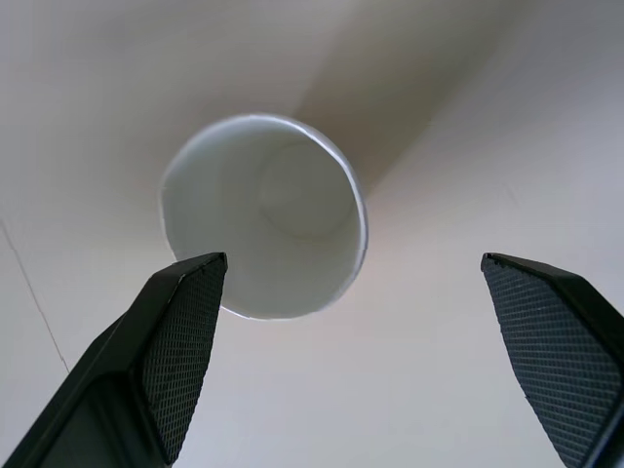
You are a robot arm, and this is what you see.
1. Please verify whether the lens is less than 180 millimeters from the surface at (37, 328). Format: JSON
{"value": false}
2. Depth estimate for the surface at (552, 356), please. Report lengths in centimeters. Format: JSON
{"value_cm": 7.4}
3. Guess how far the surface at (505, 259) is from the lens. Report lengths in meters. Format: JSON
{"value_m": 0.092}
